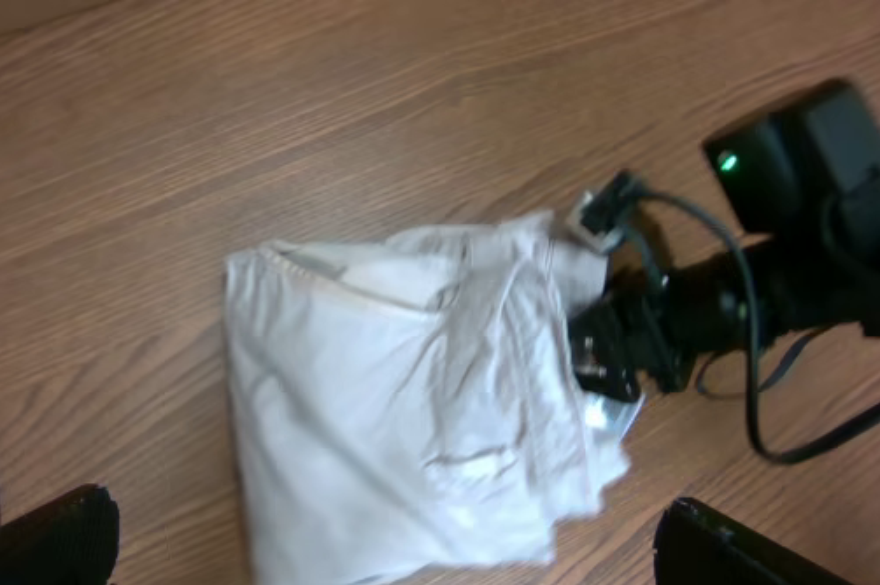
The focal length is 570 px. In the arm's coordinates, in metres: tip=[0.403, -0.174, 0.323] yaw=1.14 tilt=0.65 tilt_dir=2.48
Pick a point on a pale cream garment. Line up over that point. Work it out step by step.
Pale cream garment: at (421, 452)
Spot straight below the gripper: (316, 441)
Error right in the image ~ 0.064 m
Error up in the image ~ -0.005 m
Image right, in the arm's axes = (cos(yaw), sin(yaw)) = (cos(1.14), sin(1.14)) = (0.418, 0.909)
Image up, in the arm's axes = (-sin(yaw), cos(yaw)) = (-0.909, 0.418)
Move = error right * image right + error up * image up = 0.064 * (0.418, 0.909) + (-0.005) * (-0.909, 0.418) = (0.031, 0.056) m
Target = tip + move = (0.403, -0.174) + (0.031, 0.056) = (0.434, -0.118) m
Distance to move = sqrt(0.031**2 + 0.056**2) = 0.064 m
Already lined up (within 0.02 m)? 0.064 >= 0.02, so no
